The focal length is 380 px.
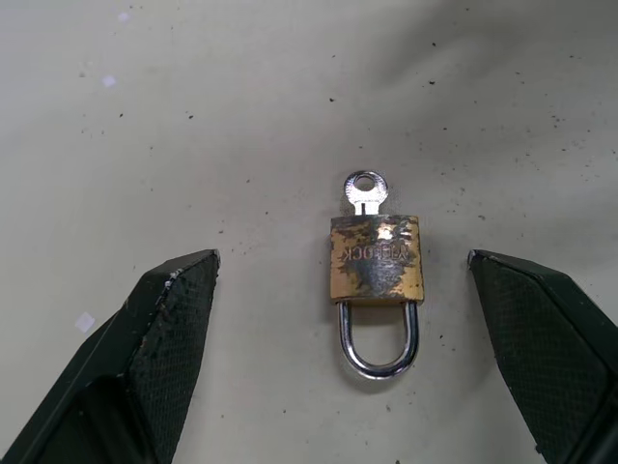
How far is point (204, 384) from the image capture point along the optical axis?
99 millimetres

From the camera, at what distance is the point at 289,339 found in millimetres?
101

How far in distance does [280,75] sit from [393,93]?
4.1cm

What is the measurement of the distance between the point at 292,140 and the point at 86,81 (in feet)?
0.300

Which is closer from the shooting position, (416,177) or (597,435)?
(597,435)

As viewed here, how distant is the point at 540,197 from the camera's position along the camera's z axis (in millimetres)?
108

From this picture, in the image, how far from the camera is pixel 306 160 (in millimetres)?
123

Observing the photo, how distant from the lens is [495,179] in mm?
111

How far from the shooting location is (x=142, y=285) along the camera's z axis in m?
0.073

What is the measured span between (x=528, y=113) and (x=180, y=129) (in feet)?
0.378

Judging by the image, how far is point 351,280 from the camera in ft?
0.308

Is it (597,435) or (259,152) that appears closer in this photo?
(597,435)

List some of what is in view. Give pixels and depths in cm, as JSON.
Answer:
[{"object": "small silver key", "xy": [365, 192], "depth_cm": 11.1}, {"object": "pale speckled tabletop", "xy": [193, 117], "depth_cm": 13.6}, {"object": "small brass padlock", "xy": [377, 258], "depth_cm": 9.4}, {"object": "thin silvery U-shaped shackle", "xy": [411, 333], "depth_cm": 9.3}]

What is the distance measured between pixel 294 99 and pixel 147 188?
0.059m

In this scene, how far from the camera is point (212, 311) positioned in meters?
0.107

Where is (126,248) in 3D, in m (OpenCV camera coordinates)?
(-0.058, 0.005, 0.119)

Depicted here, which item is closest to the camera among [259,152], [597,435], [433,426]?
[597,435]

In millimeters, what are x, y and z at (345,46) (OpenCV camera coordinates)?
(13, -68, 136)
